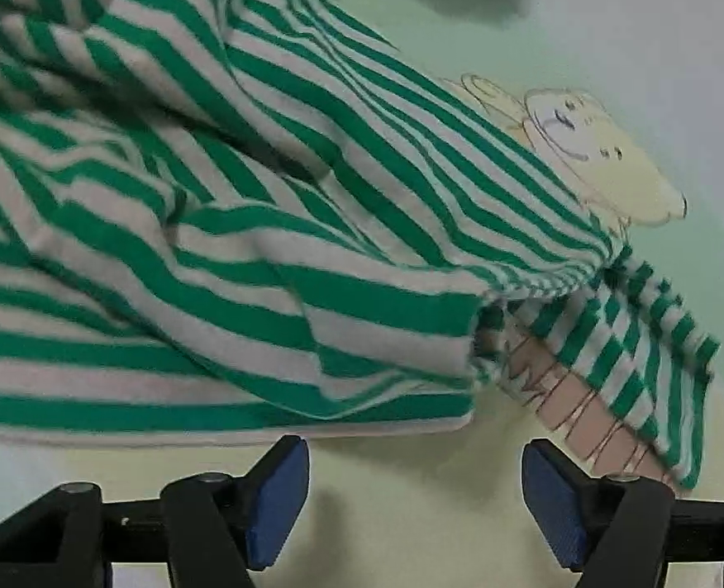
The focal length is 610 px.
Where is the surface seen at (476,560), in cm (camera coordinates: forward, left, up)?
(19.5, -3.8, -9.0)

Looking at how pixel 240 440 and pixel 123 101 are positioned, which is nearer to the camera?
pixel 240 440

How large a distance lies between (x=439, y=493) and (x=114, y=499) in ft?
0.354

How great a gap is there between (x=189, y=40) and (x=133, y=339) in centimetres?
12.2

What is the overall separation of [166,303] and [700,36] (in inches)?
18.91

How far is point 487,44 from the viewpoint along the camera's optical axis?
0.472m

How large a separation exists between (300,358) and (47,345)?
3.10 inches

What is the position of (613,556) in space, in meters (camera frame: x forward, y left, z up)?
(0.068, -0.031, -0.033)

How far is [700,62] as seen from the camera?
44.5 centimetres

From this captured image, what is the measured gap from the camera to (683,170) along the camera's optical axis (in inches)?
19.12

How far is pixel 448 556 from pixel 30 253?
167 millimetres

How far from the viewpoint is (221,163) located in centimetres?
23.7

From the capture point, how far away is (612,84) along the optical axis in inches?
19.95

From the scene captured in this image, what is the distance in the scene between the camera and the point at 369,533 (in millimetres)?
185

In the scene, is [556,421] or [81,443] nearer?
[81,443]

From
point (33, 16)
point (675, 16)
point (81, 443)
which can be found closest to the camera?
point (81, 443)

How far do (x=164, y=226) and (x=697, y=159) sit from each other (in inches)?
18.18

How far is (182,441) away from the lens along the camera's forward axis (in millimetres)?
176

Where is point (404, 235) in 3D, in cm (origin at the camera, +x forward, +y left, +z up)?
(26.1, -1.8, 2.5)

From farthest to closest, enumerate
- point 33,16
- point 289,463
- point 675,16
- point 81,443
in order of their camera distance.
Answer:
1. point 675,16
2. point 33,16
3. point 81,443
4. point 289,463

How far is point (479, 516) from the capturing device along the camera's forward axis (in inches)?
8.12

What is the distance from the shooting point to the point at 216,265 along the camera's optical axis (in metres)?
0.185
